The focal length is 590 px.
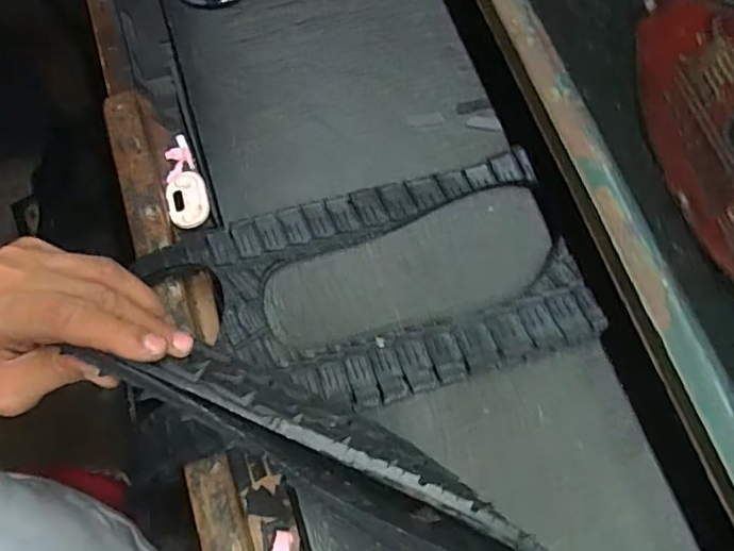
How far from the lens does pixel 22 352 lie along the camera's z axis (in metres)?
0.287

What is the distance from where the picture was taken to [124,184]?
58.3 cm

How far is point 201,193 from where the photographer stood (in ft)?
1.960

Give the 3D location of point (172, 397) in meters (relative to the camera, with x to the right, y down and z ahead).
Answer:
(-0.091, 0.057, 0.277)

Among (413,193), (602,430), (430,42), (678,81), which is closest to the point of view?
(678,81)

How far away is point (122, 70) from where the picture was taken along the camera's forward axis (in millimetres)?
662

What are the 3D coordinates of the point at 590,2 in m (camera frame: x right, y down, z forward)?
(0.166, -0.202, 0.437)

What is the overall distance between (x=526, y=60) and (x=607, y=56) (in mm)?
90

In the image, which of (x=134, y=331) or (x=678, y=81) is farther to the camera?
(x=678, y=81)

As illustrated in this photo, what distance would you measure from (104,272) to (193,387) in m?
0.075

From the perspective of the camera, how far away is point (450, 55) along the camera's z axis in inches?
24.37

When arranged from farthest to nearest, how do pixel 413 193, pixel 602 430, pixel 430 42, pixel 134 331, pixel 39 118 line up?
1. pixel 39 118
2. pixel 430 42
3. pixel 413 193
4. pixel 602 430
5. pixel 134 331

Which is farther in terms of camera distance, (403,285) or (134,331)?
(403,285)

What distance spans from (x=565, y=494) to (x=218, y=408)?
0.340 m

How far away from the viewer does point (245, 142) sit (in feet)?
1.908

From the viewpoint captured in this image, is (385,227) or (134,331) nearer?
(134,331)

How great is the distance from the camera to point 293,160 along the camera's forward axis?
0.570m

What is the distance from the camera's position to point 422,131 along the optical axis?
58.5 centimetres

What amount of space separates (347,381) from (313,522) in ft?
0.366

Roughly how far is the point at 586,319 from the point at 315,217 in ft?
0.823

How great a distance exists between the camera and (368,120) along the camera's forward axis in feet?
1.931

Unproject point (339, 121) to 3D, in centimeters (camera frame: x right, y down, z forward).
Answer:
(-2.7, -15.3, 58.7)

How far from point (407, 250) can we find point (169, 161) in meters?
0.276
